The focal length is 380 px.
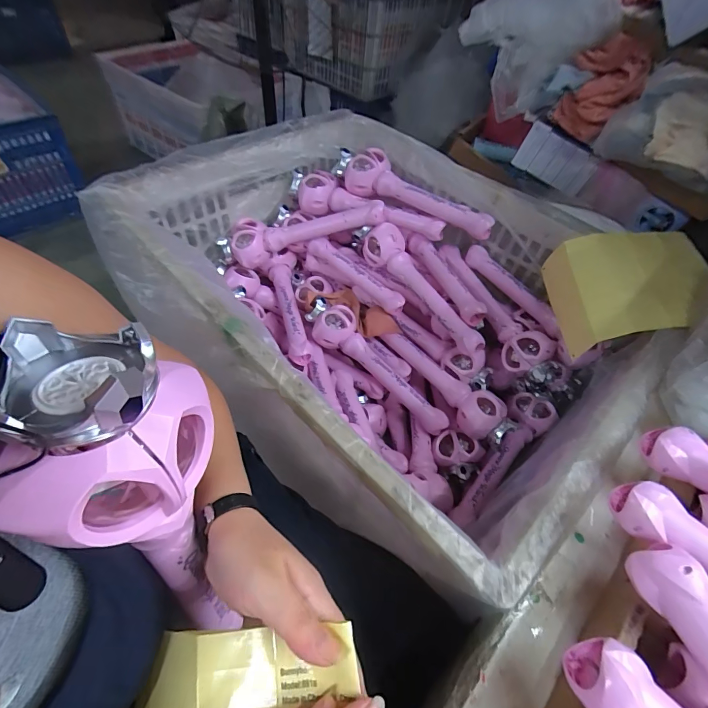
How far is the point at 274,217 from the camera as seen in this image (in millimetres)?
885

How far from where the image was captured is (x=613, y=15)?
62.0 centimetres

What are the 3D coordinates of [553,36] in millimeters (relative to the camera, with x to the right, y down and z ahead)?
(355, -566, 680)

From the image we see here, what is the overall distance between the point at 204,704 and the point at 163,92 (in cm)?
196.7

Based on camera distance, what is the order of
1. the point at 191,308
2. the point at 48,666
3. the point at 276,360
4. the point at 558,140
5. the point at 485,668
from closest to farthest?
the point at 48,666
the point at 485,668
the point at 276,360
the point at 191,308
the point at 558,140

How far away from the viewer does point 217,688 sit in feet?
0.727

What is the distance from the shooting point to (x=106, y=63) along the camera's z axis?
168.3cm

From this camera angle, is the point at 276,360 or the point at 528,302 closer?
the point at 276,360

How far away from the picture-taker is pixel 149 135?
1815mm

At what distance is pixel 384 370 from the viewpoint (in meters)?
0.765

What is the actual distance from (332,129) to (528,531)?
0.869 metres

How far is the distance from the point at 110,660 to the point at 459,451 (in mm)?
606

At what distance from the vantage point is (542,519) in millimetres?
369

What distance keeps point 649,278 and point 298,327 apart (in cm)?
62.1

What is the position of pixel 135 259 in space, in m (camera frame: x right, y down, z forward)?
(-0.337, -0.145, 0.581)

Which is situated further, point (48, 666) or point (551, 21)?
point (551, 21)

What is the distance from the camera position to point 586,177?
0.740 meters

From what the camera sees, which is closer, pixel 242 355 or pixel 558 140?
pixel 242 355

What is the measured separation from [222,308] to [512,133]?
0.753 metres

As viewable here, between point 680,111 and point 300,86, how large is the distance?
1.573 m

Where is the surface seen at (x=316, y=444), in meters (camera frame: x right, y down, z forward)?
(-0.051, 0.123, 0.511)

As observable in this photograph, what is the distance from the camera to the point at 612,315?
0.595 meters

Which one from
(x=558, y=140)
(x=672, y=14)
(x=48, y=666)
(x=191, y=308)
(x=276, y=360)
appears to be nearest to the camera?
(x=48, y=666)
